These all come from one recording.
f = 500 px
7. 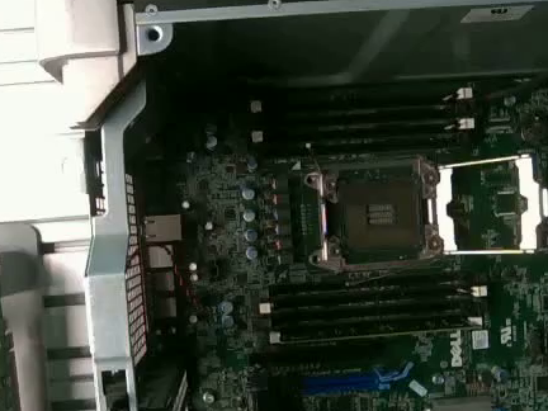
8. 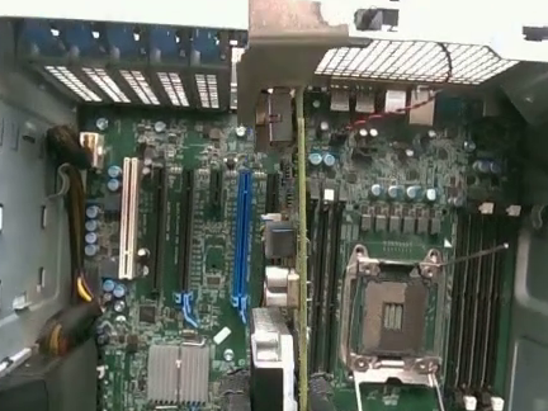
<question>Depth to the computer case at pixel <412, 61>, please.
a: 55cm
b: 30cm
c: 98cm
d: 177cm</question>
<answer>b</answer>
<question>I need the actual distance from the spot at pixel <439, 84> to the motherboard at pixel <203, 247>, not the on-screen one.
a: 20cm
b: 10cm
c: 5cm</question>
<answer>a</answer>
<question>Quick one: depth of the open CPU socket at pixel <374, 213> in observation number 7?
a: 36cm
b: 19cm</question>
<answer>a</answer>
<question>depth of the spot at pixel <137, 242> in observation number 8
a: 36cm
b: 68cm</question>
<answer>a</answer>
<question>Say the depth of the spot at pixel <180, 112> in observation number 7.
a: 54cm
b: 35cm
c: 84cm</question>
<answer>b</answer>
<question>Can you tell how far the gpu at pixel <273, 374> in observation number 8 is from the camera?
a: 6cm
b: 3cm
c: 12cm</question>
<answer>c</answer>
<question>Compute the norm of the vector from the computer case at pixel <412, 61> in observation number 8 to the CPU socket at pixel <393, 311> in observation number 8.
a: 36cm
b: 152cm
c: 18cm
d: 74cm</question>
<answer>c</answer>
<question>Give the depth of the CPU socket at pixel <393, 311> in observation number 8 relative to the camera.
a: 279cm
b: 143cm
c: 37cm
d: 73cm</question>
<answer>c</answer>
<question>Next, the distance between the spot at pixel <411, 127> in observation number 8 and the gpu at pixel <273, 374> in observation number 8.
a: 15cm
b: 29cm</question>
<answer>b</answer>
